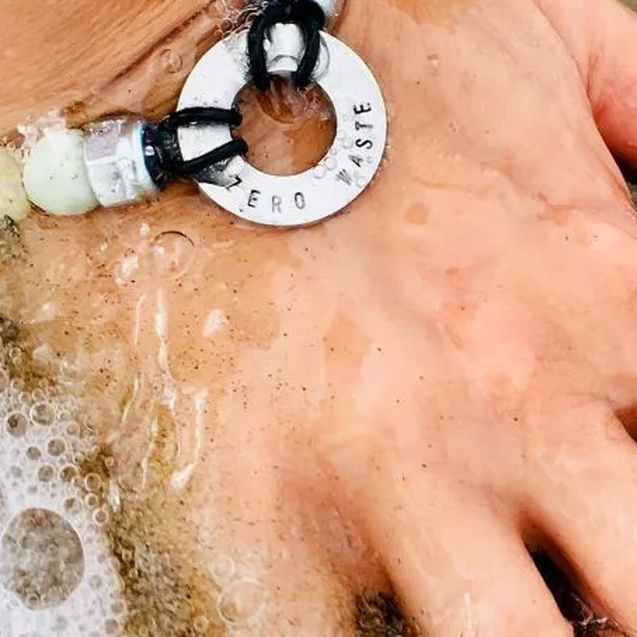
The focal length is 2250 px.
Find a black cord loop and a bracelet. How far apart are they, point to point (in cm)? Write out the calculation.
Black cord loop: pixel (176, 157), depth ≈ 27.0 cm
Bracelet: pixel (198, 117), depth ≈ 27.0 cm
Offset across the image ≈ 0.6 cm
Depth offset = 27.0 − 27.0 = 0.0 cm
Distance = √(offset across the image² + depth offset²) = √(0.6² + 0.0²) = 0.6 cm
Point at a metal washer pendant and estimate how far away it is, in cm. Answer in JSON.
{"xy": [312, 180], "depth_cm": 27.5}
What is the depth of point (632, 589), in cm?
27.1
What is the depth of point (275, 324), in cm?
27.4
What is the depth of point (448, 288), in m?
0.276
